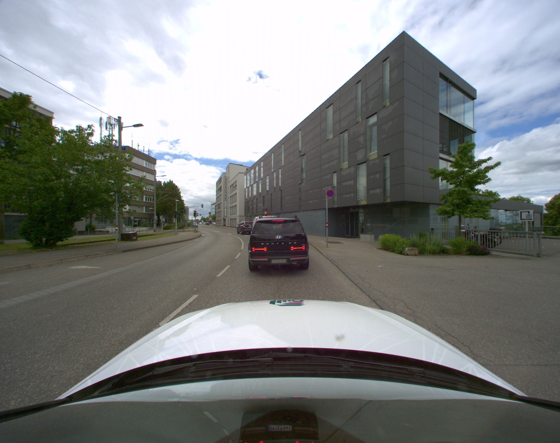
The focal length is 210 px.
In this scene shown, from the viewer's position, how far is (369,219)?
1913cm

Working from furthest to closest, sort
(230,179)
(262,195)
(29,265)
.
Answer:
(230,179) → (262,195) → (29,265)

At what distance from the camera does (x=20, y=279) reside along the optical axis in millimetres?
5937

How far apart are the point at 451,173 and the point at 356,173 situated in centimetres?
678

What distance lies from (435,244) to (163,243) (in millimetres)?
16974

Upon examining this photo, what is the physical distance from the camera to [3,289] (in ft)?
16.8

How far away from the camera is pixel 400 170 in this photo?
43.2 feet

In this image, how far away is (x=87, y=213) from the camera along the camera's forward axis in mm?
12094

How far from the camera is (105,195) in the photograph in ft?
35.1

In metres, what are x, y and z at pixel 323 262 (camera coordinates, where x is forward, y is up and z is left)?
(7.66, -1.53, -1.44)

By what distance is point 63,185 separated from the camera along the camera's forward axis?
33.4 ft

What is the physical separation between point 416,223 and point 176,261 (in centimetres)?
1599

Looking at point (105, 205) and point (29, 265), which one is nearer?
point (29, 265)

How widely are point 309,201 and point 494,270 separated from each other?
57.8 feet

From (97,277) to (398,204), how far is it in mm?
17670

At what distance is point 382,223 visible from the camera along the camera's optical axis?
17984mm

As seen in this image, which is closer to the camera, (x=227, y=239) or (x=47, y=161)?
(x=47, y=161)

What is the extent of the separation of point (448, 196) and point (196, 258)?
42.5 feet

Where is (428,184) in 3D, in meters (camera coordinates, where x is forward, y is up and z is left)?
(14.33, 2.41, -9.85)

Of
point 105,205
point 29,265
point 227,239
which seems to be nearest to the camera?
point 29,265

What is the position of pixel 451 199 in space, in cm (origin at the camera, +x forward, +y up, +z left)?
(990, 95, -790)

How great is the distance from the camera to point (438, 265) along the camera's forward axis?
22.2 ft

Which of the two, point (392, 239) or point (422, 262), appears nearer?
point (422, 262)
